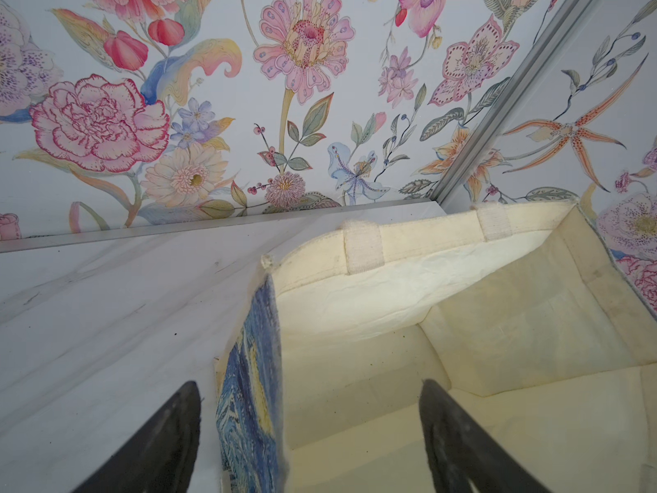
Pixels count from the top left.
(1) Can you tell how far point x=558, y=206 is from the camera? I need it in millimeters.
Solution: about 290 millimeters
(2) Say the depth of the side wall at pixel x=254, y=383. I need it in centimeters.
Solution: about 14.1 centimeters
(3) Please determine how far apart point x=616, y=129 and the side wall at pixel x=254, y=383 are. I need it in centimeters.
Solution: about 70.5 centimeters
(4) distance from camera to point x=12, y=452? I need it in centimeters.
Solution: about 25.8 centimeters
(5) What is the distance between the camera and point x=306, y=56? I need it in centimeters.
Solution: about 39.6 centimeters
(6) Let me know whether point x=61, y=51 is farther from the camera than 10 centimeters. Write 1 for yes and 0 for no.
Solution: 1
